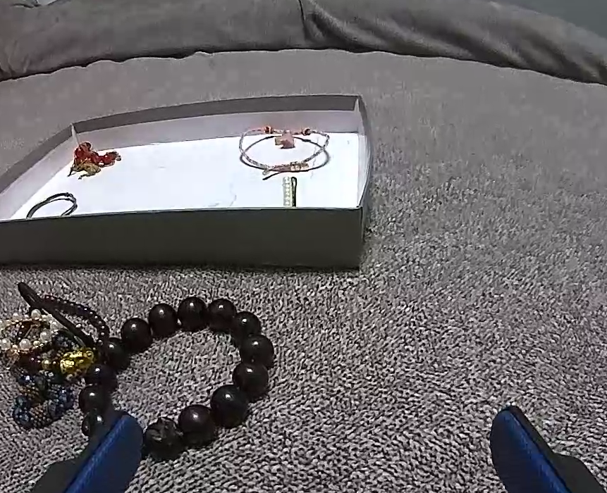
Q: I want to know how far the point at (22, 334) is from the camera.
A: Roughly 19.1 centimeters.
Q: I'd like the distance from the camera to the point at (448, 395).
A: Roughly 15.7 centimeters.
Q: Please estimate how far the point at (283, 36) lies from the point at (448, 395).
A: Roughly 70.3 centimeters.
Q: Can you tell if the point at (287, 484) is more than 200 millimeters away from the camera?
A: No.
